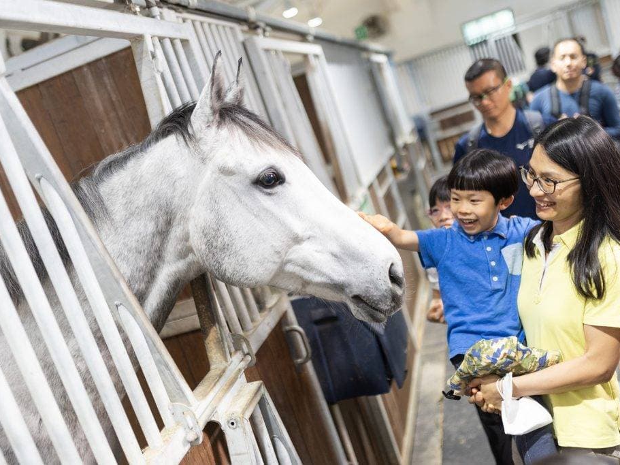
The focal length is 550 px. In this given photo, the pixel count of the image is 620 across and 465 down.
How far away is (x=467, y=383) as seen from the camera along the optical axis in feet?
5.39

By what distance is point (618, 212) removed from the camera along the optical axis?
4.67 ft

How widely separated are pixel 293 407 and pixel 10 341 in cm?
126

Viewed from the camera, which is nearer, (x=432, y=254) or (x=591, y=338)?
(x=591, y=338)

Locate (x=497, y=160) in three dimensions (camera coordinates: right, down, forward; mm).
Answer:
(636, -244, 1843)

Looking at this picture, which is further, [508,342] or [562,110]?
[562,110]

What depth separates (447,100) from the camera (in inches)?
453

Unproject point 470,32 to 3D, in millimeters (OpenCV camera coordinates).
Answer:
(3012, -3751, 10216)

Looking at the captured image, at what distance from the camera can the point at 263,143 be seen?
4.50 feet

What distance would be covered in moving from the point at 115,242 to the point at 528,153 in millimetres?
1957

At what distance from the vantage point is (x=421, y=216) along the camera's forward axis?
7044 mm

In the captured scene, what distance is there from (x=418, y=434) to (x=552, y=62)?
256 cm

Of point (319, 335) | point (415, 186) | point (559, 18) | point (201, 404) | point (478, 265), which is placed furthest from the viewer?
point (559, 18)

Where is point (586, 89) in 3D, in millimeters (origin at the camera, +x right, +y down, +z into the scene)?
(1715, -885, 3354)

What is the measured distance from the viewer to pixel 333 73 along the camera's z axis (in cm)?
449

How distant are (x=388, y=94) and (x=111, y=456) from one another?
7.08 m

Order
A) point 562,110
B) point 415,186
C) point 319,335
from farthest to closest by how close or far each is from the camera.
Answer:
point 415,186 > point 562,110 > point 319,335

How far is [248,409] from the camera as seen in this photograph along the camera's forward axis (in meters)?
1.43

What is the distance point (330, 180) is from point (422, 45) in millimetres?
9136

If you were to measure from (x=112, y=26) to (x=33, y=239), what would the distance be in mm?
583

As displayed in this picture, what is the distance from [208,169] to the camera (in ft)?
4.41

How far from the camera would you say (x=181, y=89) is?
5.93 ft

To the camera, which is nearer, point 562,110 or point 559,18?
point 562,110
